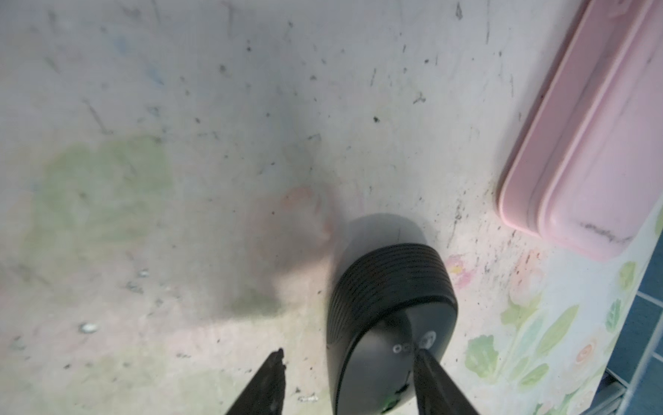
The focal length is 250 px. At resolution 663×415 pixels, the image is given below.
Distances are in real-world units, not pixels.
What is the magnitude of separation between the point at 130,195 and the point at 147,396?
0.08 metres

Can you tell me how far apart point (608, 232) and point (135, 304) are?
21.7cm

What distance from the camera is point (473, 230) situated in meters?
0.13

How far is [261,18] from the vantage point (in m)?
0.08

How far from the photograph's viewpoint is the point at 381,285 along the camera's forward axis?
0.10 meters

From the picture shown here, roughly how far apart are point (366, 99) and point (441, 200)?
59mm

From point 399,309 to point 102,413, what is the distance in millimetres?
122

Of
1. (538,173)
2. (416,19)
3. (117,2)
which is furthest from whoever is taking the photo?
(538,173)

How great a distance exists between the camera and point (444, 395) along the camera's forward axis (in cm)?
6.6

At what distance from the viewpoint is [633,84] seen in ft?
0.33

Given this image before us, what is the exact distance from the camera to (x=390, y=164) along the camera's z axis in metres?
0.11

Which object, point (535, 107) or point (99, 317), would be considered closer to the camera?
point (99, 317)

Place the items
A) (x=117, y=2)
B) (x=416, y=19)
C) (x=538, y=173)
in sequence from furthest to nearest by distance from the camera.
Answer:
(x=538, y=173) → (x=416, y=19) → (x=117, y=2)

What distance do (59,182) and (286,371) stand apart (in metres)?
0.11

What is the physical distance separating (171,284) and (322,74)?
3.46 inches

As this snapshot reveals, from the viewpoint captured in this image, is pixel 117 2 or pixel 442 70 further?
pixel 442 70

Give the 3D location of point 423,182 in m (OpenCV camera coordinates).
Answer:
(0.043, -0.010, 0.114)

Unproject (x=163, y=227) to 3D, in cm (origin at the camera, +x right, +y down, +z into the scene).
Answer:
(-5.6, 0.6, 8.7)

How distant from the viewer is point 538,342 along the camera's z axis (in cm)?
19.3

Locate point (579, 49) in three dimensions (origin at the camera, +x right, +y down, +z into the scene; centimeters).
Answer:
(11.3, -6.7, 11.1)

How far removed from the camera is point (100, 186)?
0.259 feet

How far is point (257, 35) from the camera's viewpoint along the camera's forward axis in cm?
8.0

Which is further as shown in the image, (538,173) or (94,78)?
(538,173)
